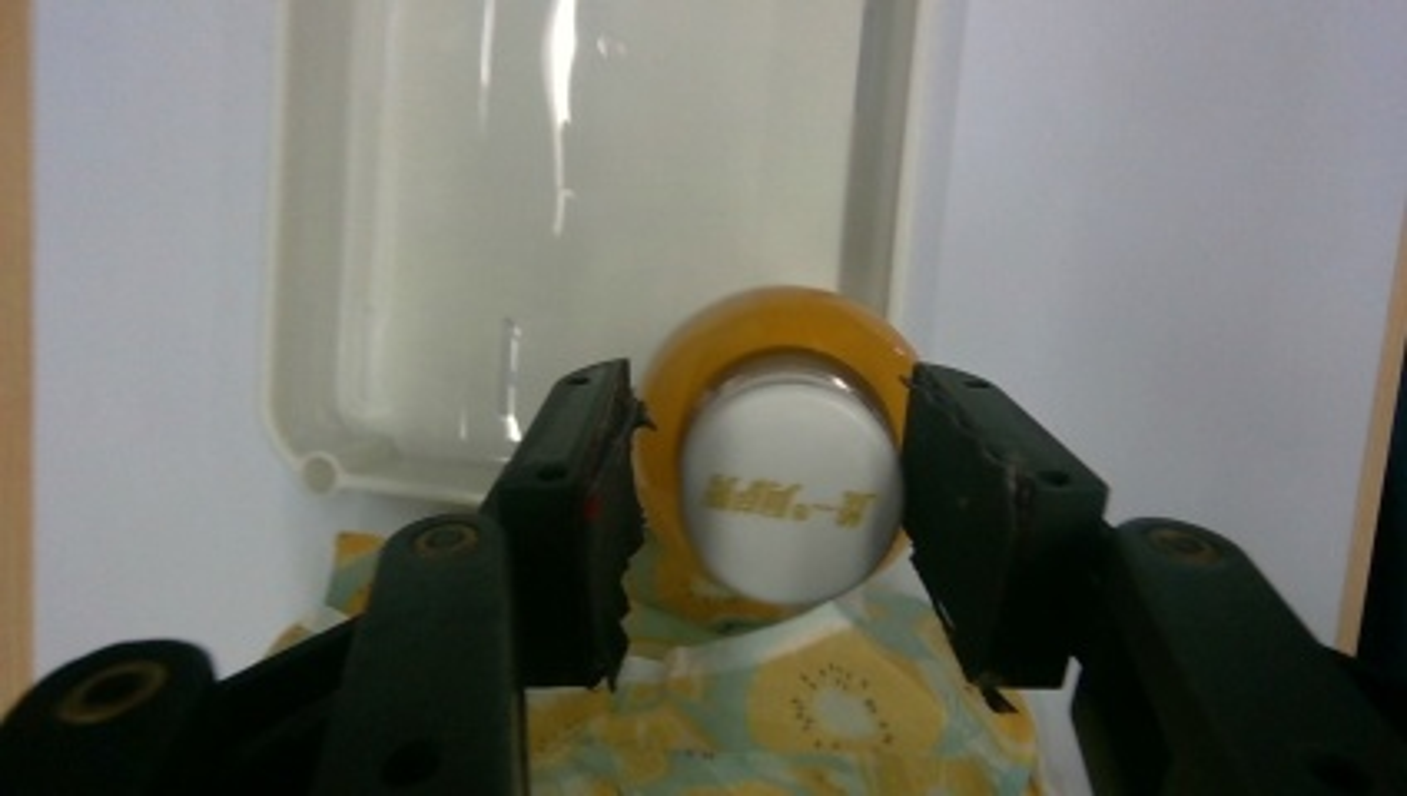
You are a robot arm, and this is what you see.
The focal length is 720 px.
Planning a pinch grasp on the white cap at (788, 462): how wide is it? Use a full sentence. To fit around the white cap at (788, 462), the fingers should spread 0.030 m.
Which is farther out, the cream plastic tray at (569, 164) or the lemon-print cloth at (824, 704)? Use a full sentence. As for the cream plastic tray at (569, 164) and the lemon-print cloth at (824, 704), the farther away is the cream plastic tray.
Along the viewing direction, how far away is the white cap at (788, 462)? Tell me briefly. The white cap at (788, 462) sits 0.098 m from the camera.
